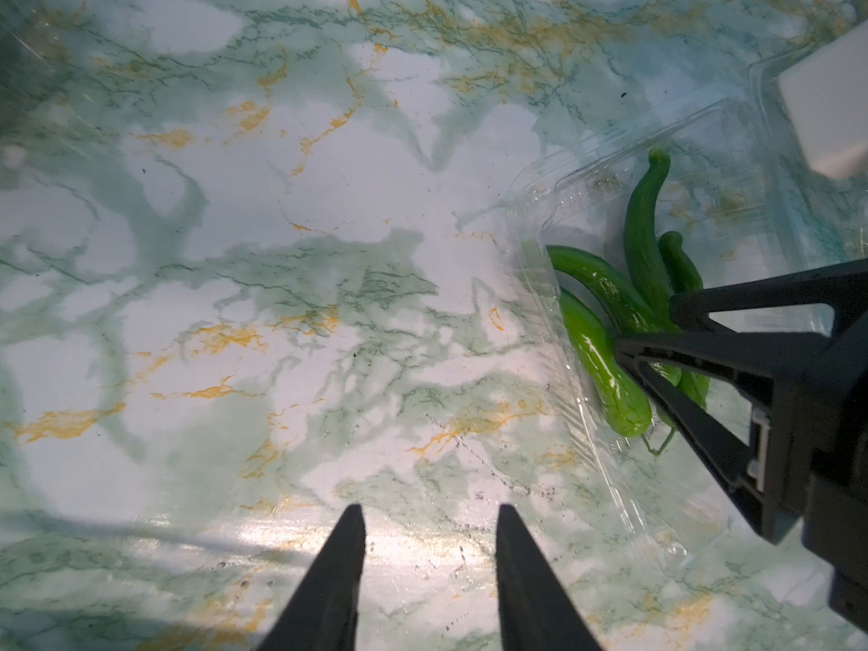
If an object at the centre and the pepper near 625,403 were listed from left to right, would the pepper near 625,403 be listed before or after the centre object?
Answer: after
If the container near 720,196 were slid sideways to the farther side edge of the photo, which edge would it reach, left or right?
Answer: left
